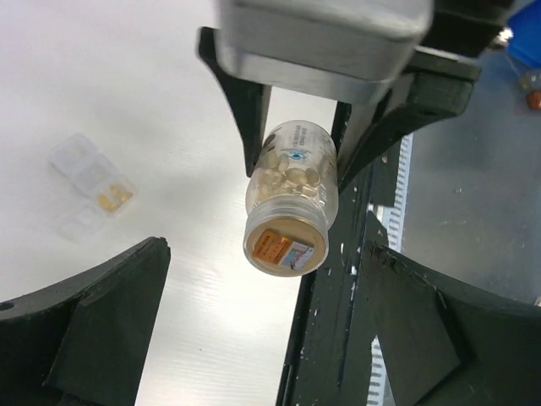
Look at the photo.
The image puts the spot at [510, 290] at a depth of 55 cm.
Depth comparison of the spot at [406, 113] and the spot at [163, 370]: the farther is the spot at [163, 370].
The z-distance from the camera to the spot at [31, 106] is 34 cm.
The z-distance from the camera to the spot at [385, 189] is 49 cm.
